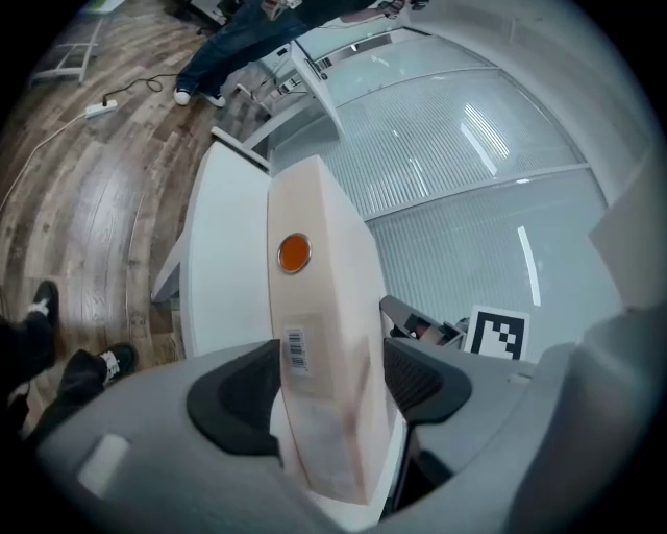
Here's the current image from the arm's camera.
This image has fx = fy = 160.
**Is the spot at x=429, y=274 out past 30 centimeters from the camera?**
yes

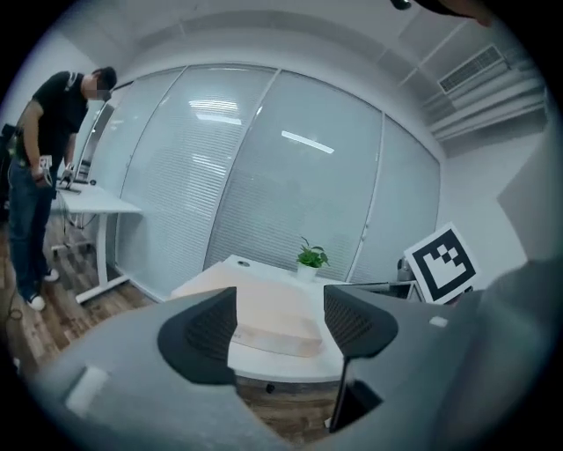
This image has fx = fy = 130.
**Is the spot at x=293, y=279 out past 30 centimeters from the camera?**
yes

